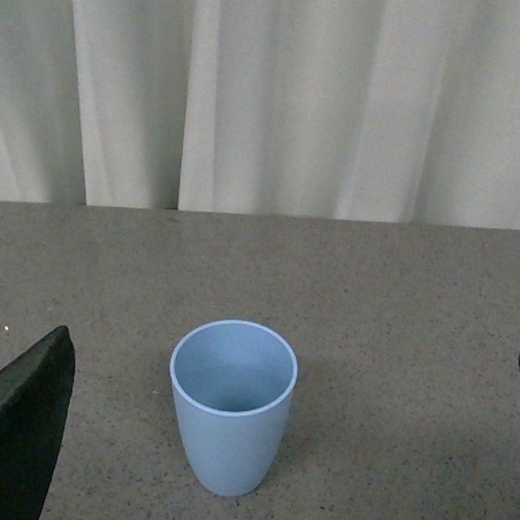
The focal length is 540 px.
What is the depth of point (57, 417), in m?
0.092
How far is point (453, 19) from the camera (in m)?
0.567
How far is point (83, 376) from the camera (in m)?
0.458
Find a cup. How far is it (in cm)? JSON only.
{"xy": [234, 371], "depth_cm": 38.7}
